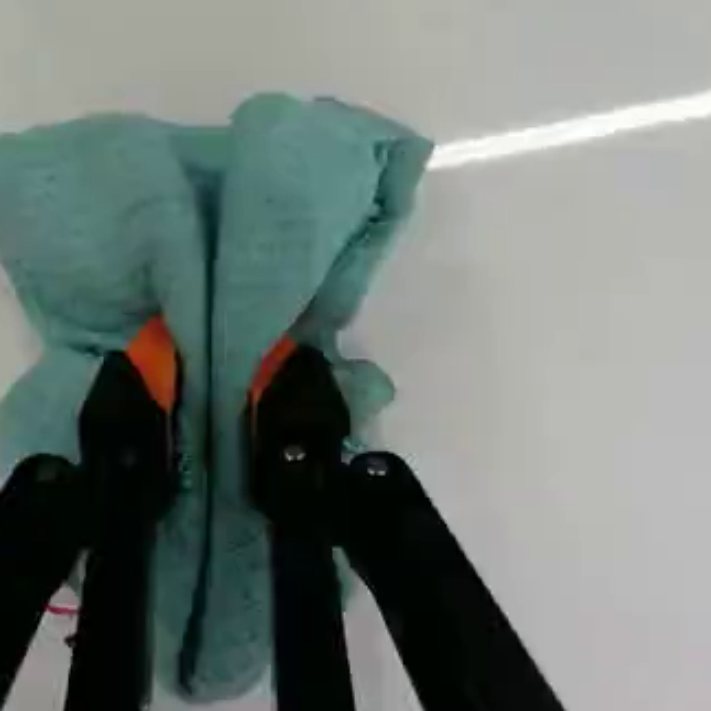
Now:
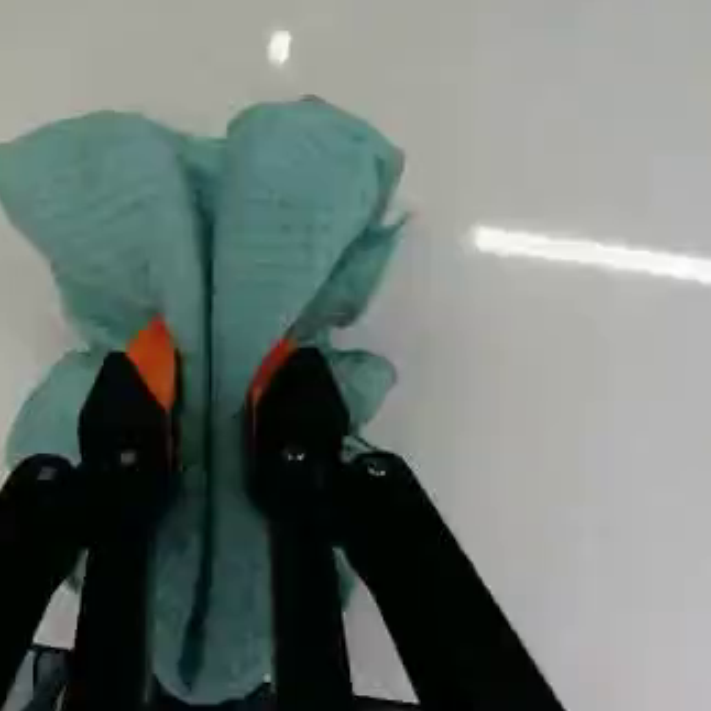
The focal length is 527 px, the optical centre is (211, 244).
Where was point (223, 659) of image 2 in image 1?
moved
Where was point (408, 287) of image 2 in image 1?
out of view
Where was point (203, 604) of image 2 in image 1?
moved
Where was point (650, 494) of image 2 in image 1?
out of view
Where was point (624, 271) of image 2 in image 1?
hidden
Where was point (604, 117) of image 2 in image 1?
hidden
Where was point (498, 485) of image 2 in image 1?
out of view
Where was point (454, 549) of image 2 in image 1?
on the gripper
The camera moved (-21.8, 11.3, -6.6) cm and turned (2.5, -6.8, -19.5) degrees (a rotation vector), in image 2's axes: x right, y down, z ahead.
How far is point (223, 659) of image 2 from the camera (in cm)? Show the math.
Match in image 1: it moved, so can't triangulate
Depth ~ 14.1 cm
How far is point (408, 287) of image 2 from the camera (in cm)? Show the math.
Match in image 1: out of view, so can't triangulate
Depth ~ 24.6 cm
